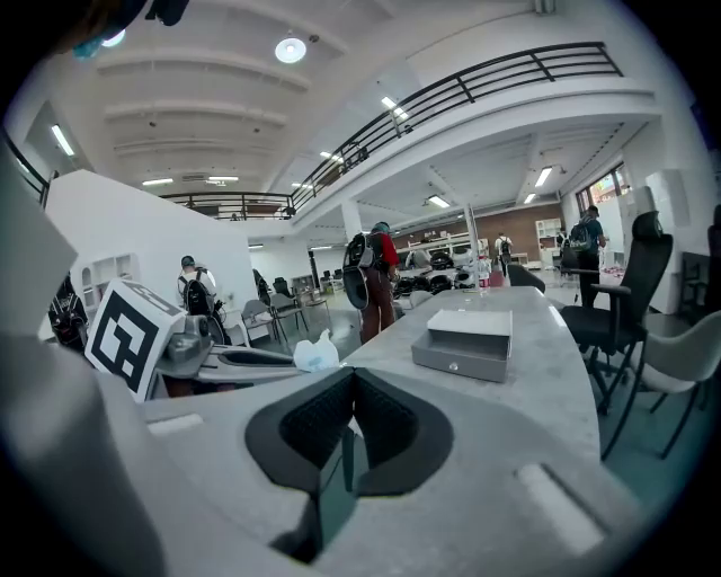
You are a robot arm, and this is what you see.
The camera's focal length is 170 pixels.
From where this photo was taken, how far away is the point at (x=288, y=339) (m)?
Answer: The camera is separated from the point at (x=288, y=339) by 2.860 metres.
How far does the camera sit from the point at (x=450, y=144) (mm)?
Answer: The depth of the point at (x=450, y=144) is 1731 millimetres.
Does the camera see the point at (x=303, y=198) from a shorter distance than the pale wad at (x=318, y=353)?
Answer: no
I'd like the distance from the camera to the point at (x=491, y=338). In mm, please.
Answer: Measured from the camera, the point at (x=491, y=338) is 367 millimetres away.
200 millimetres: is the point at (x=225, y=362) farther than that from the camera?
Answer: no
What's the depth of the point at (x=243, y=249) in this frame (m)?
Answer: The point at (x=243, y=249) is at a depth of 2.787 metres.
